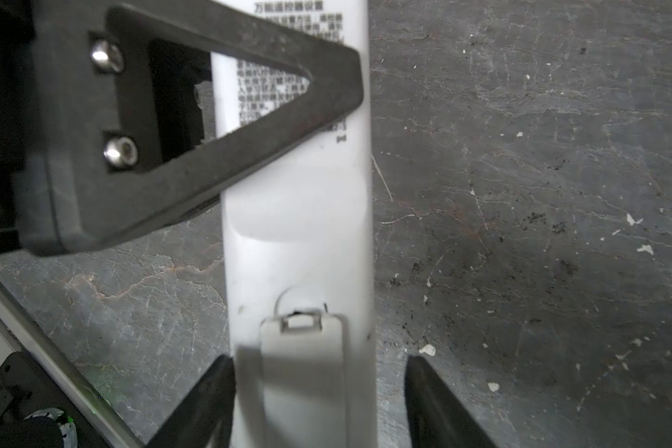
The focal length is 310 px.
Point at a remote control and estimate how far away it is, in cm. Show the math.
Pixel: (300, 223)
Opposite edges: (221, 205), (371, 201)
Apparent span = √((371 - 221)² + (205 - 201)²) = 150 px
Physical span ≈ 4.6 cm
Depth = focal length · physical span / apparent span = 310 · 4.6 / 150 = 9.5 cm
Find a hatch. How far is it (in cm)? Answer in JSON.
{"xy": [303, 371], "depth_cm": 9.3}
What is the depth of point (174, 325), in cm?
30.5
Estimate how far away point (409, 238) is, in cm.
29.4
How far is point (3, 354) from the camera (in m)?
0.33
